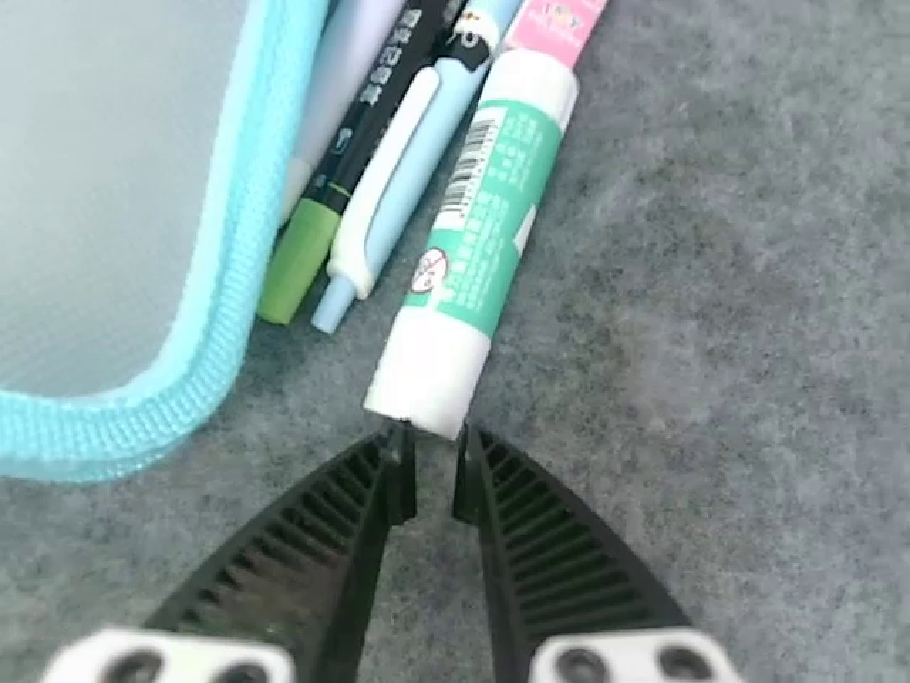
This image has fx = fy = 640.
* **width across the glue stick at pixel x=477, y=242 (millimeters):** 20
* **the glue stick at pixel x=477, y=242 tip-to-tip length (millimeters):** 83
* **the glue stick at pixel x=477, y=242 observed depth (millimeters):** 131
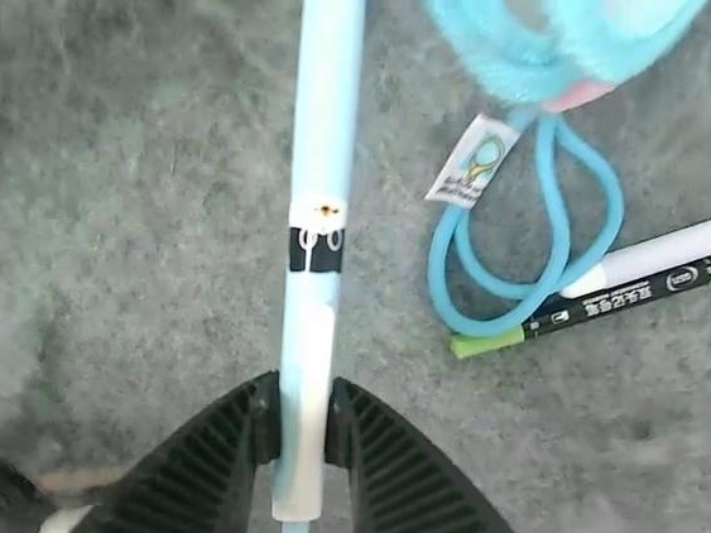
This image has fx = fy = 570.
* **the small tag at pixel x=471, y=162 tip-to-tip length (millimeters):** 31
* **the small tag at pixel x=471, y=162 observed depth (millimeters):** 192
